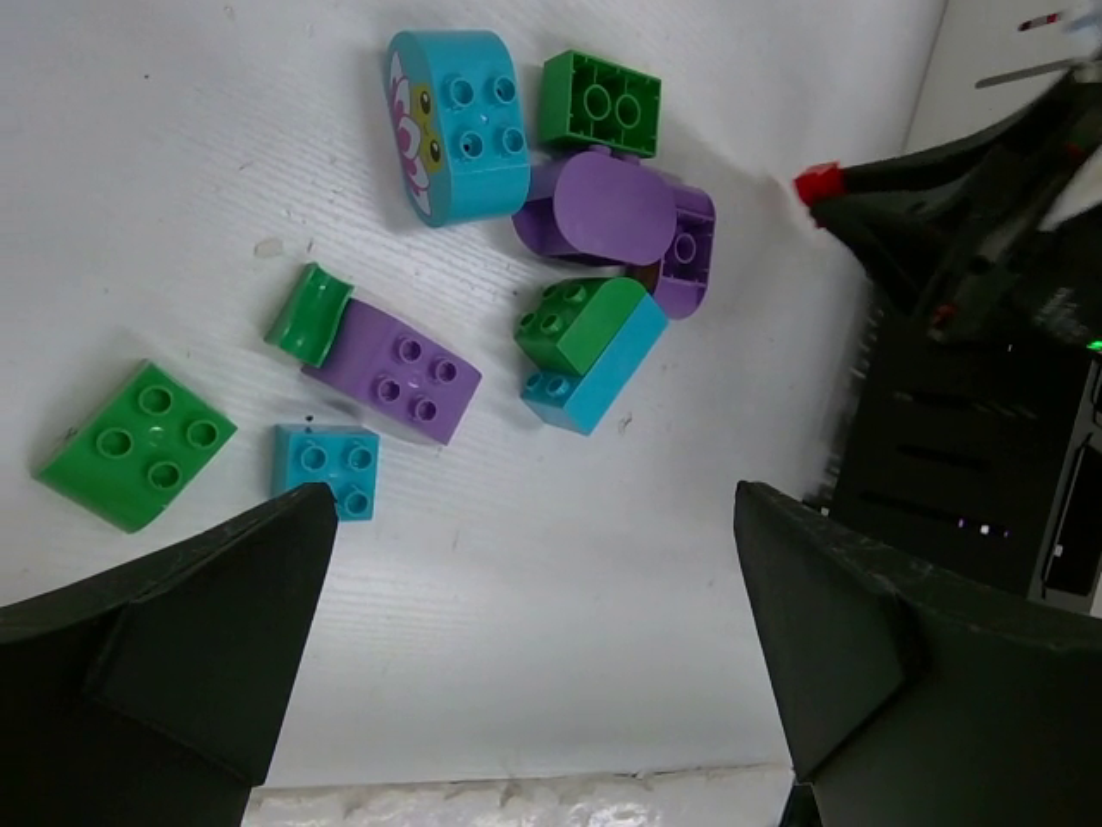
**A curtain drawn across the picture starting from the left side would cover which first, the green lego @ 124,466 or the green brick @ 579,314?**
the green lego

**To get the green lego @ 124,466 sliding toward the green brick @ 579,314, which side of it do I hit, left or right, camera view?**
left

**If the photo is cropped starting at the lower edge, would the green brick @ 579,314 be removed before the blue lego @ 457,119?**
yes

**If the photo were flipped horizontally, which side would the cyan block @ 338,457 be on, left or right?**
right

